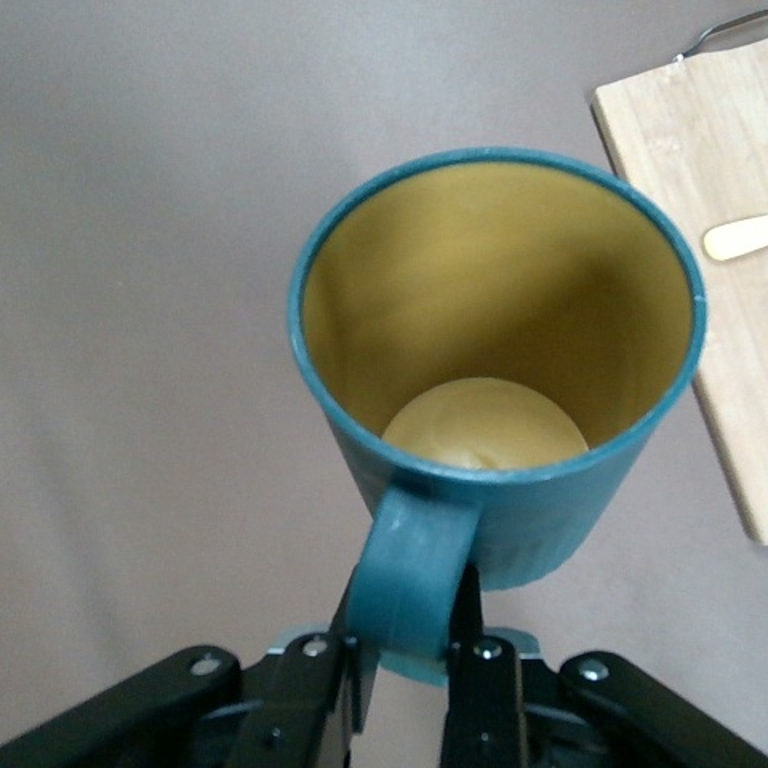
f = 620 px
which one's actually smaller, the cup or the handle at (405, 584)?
handle

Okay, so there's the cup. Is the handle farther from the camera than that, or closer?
closer

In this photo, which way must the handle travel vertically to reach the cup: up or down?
up

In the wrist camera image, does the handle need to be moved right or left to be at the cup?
right

